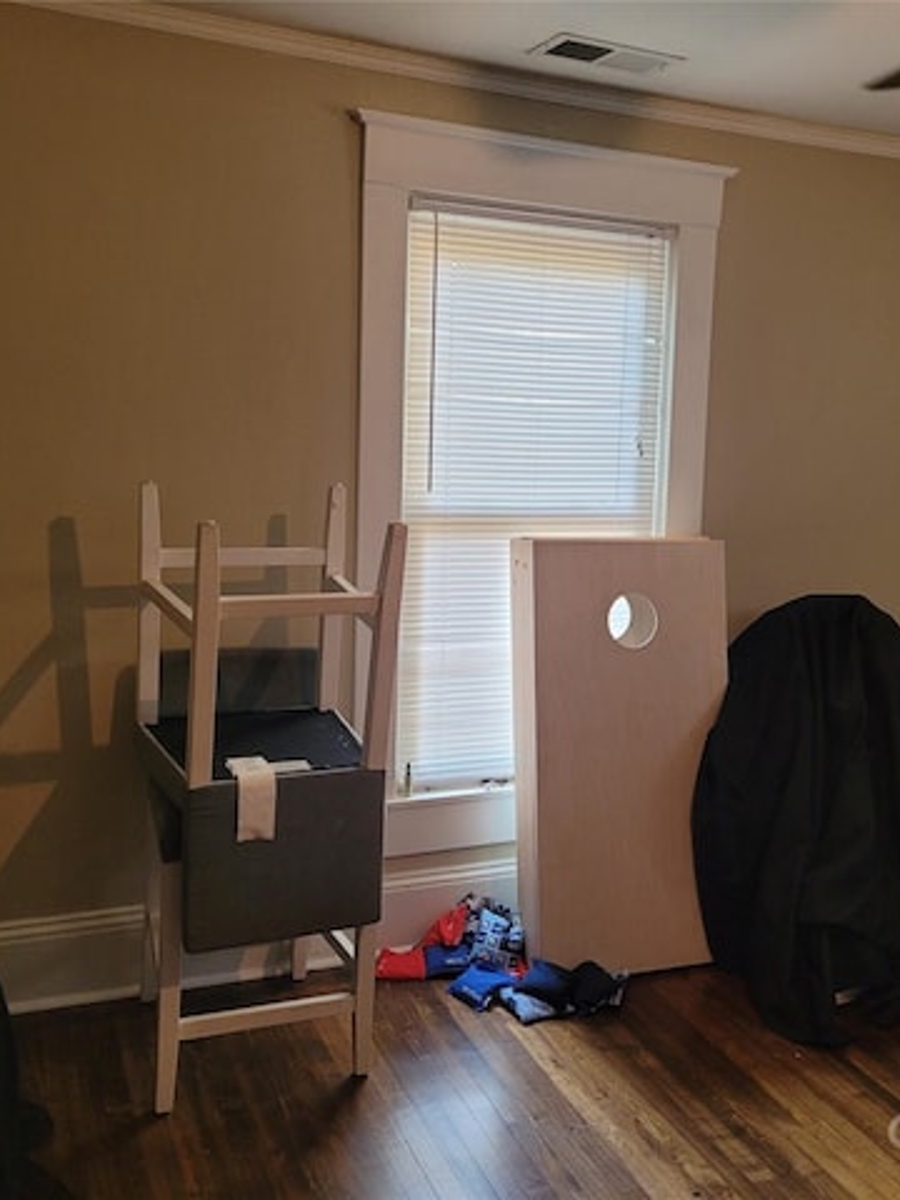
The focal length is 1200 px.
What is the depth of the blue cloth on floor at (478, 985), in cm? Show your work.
Edges: (469, 1007), (508, 970)
Actual size ≈ 12.8 cm
Size in pixels = √((508 − 469)² + (1007 − 970)²) = 54 px
Distance from the camera = focal length × actual size ÷ size in pixels = 1200 × 12.8 ÷ 54 = 284.4 cm
